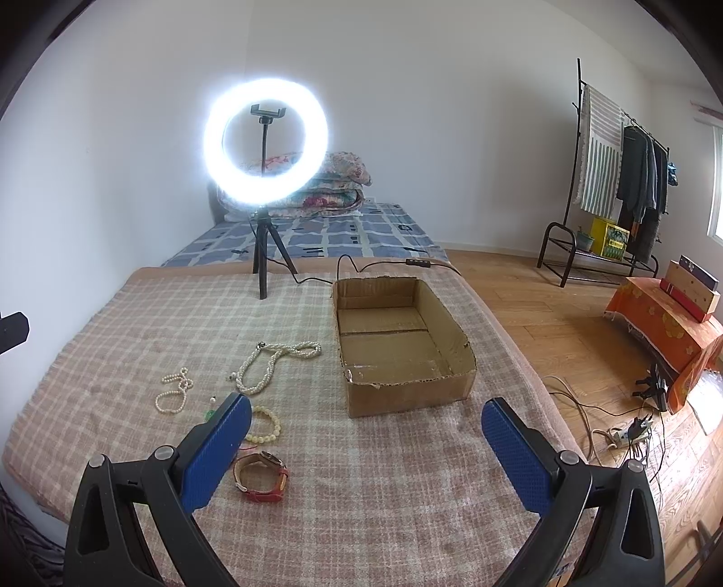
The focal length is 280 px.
The distance between the lens and the red-strapped watch located at column 262, row 477 is 10.0 inches.
The point at column 309, row 382 sits 14.9 inches from the camera.
The photo places the empty cardboard box located at column 398, row 343 at a depth of 17.9 inches.
From the look of it, the point at column 422, row 322 is 19.9 inches from the camera.
